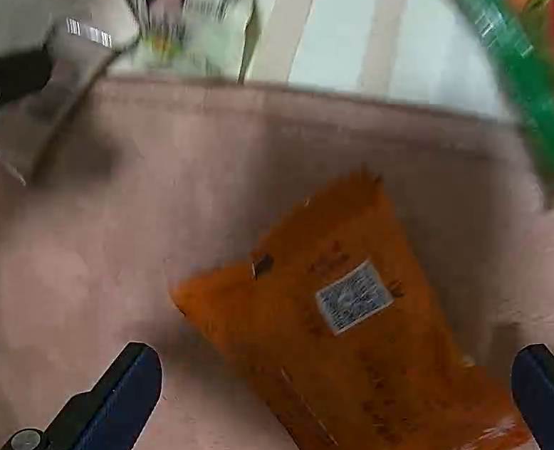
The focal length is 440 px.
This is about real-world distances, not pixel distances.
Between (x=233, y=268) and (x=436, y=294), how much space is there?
67 mm

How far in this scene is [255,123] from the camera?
0.146m

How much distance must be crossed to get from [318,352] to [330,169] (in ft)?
0.191

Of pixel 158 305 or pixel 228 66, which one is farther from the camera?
pixel 158 305

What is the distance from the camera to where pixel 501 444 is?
114mm

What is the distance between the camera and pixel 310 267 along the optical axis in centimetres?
13.4

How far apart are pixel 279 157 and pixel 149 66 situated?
0.064 meters

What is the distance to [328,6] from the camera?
13.5 cm

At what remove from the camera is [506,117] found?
115 mm

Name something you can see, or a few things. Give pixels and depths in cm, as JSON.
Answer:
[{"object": "pink cloth", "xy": [54, 253], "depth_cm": 20.0}, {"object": "orange packet", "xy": [345, 359], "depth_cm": 13.2}]

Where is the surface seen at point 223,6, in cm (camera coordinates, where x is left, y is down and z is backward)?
(2.0, -7.6, -13.9)

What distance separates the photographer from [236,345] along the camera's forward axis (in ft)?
0.487

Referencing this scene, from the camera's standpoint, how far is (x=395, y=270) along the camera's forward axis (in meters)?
0.125

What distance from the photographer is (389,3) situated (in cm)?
12.8

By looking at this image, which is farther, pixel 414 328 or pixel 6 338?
pixel 6 338

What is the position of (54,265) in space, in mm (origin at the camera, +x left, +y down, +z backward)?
(114, 20, -203)

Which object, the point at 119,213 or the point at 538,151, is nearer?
the point at 538,151

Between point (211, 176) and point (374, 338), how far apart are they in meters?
0.077
